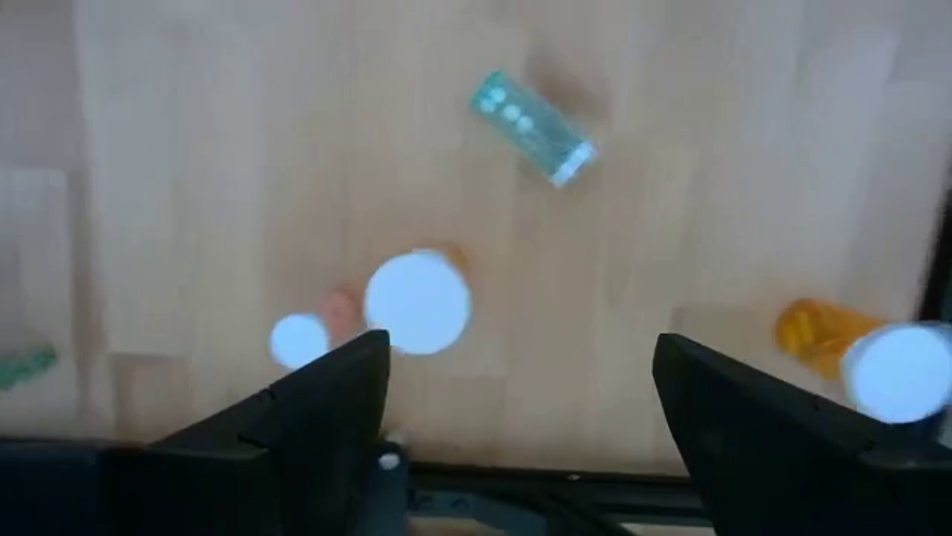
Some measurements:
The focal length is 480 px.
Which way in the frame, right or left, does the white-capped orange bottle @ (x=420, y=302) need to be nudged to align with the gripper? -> Right.
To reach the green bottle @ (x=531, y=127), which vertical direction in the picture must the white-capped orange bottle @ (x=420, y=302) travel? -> Up.
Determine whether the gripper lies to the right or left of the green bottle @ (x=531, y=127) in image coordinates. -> Left.
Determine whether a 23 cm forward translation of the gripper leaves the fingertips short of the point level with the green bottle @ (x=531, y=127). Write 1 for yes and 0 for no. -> 0
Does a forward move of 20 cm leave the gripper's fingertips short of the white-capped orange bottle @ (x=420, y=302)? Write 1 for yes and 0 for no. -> 0
